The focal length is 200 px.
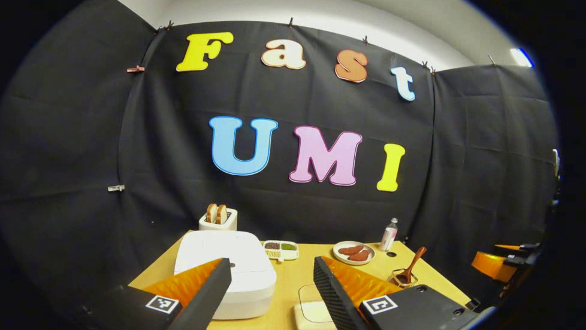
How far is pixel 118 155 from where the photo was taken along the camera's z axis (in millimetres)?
708

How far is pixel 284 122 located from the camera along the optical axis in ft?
3.13

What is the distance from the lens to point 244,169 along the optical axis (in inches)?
36.51

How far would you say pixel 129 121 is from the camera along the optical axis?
0.74 metres

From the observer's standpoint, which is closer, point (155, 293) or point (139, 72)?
point (155, 293)

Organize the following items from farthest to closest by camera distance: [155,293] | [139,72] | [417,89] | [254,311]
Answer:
1. [417,89]
2. [139,72]
3. [254,311]
4. [155,293]

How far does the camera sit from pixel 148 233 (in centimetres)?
80.7

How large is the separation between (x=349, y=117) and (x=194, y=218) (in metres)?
1.04

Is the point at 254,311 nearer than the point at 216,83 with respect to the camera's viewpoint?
Yes

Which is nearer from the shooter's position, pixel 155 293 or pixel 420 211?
pixel 155 293

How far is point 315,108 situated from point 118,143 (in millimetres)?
1086

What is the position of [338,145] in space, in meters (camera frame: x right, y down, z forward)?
(0.238, -0.116, 0.979)

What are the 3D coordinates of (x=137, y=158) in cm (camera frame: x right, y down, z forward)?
(-83.3, -5.5, 78.5)

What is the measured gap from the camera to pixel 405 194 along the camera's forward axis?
3.377 feet

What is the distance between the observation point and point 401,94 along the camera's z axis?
38.23 inches

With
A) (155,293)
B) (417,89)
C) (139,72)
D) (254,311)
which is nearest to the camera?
(155,293)

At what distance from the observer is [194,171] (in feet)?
2.91

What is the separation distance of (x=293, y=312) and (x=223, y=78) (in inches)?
46.61

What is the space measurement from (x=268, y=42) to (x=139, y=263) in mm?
1679

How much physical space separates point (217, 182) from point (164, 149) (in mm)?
354

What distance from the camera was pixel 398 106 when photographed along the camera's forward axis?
1002 mm

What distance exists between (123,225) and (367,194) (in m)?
1.40

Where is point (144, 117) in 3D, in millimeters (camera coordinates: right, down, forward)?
(-811, -319, 800)
